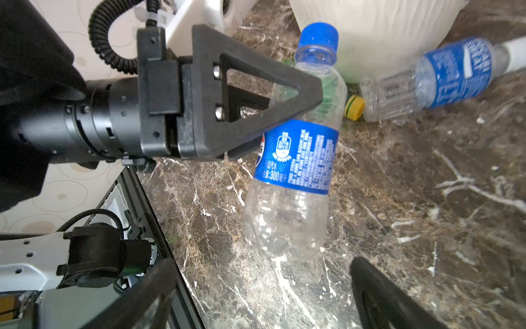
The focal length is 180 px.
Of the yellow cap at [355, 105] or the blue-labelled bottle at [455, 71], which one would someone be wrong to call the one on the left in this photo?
the blue-labelled bottle
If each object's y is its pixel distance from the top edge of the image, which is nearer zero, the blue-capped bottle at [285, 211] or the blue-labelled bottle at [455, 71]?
the blue-labelled bottle
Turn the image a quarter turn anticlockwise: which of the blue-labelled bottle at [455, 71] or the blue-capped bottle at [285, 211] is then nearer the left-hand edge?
the blue-labelled bottle
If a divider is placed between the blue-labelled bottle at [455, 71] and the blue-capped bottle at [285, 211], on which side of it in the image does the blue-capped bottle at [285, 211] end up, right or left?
left
